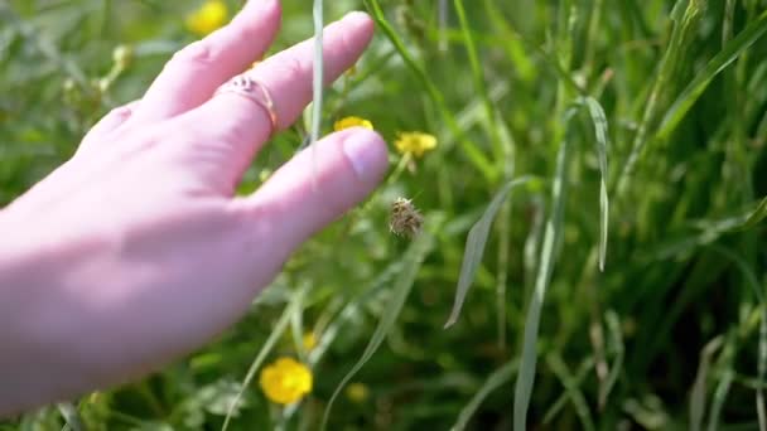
closer to camera (the spot at pixel (569, 281) vs the spot at pixel (18, 345)) ... the spot at pixel (18, 345)
the gold ring at (252, 95) distance from lens ... 425 mm
camera-to-yellow flower at (285, 381) distance ... 529 mm
